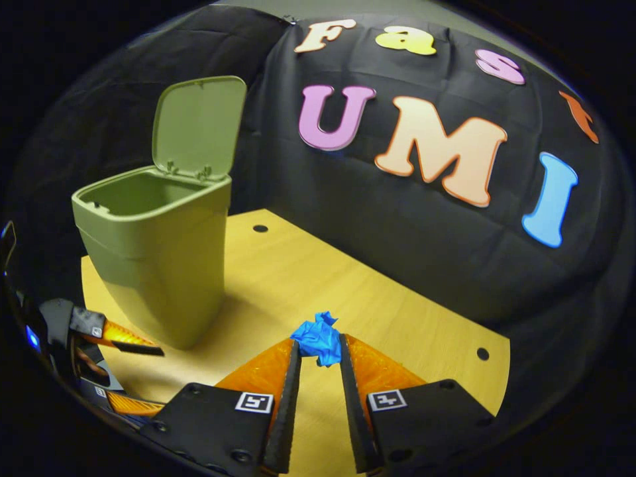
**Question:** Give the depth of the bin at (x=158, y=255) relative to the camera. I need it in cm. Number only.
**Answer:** 17

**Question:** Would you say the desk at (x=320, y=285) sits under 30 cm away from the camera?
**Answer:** no

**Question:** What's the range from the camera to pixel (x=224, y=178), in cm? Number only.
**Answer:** 28

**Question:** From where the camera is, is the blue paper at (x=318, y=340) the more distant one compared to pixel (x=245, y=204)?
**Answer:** no

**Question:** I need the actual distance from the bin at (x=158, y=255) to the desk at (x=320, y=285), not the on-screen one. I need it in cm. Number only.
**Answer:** 42

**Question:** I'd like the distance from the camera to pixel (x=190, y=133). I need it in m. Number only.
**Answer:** 0.25

